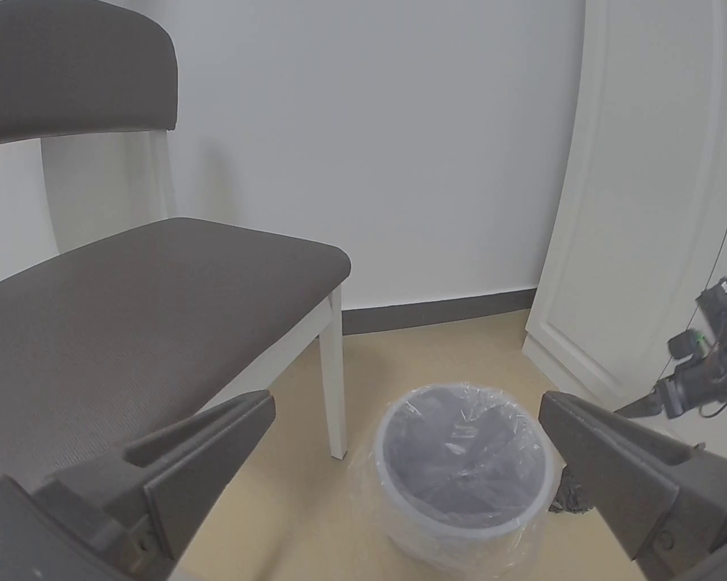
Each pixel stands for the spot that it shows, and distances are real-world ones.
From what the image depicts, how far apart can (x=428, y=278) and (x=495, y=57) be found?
67.9 cm

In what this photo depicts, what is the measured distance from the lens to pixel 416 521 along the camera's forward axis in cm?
26.2

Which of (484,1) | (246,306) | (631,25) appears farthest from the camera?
(484,1)

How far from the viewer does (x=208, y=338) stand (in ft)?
0.679

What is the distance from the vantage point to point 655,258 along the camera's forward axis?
38.2cm

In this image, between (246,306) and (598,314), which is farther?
(598,314)

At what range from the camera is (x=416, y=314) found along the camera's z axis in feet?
3.081

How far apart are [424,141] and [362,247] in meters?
0.329

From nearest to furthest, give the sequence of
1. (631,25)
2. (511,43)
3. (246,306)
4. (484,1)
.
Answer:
(246,306)
(631,25)
(484,1)
(511,43)

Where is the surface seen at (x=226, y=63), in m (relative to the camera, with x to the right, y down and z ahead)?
(-0.324, -0.487, 0.511)

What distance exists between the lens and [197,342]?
201 millimetres

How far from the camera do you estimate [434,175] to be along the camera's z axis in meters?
0.730

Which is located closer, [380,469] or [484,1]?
[380,469]

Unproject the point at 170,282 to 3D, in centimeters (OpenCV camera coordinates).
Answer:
(-19.3, -0.3, 26.9)

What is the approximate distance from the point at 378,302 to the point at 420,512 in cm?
65.5

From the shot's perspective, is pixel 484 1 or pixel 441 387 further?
pixel 484 1

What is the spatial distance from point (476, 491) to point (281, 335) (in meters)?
0.393

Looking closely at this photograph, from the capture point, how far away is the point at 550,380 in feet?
2.383

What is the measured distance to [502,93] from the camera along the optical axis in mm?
641

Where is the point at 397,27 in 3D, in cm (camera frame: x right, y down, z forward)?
(6.1, -61.9, 52.5)

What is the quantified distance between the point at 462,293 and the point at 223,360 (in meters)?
0.856

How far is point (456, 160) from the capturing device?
2.362 ft

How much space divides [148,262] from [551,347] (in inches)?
34.43
